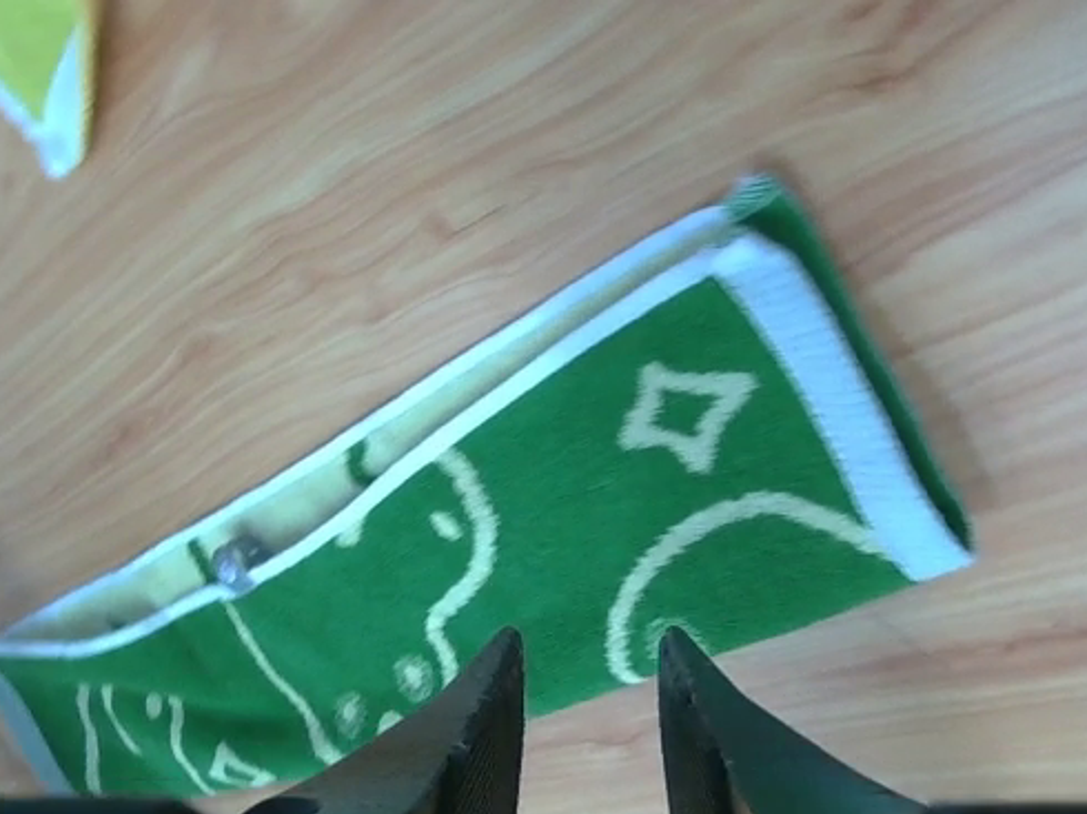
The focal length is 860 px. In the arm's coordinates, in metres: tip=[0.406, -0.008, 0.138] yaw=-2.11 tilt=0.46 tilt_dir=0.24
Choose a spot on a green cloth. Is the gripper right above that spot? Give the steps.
Green cloth: pixel (704, 460)
Going straight down, the gripper lands at: (728, 406)
Error right in the picture: about -0.007 m
Error up in the picture: about -0.018 m
Picture right, in the arm's axes = (cos(yaw), sin(yaw)) = (cos(-2.11), sin(-2.11)) = (-0.513, -0.858)
Picture up, in the arm's axes = (-sin(yaw), cos(yaw)) = (0.858, -0.513)
Move = error right * picture right + error up * picture up = -0.007 * (-0.513, -0.858) + (-0.018) * (0.858, -0.513) = (-0.012, 0.015) m
Target = tip + move = (0.406, -0.008) + (-0.012, 0.015) = (0.394, 0.007) m
Distance to move = sqrt((-0.012)^2 + 0.015^2) = 0.019 m
Lined up (within 0.02 m)? 0.019 < 0.02, so yes
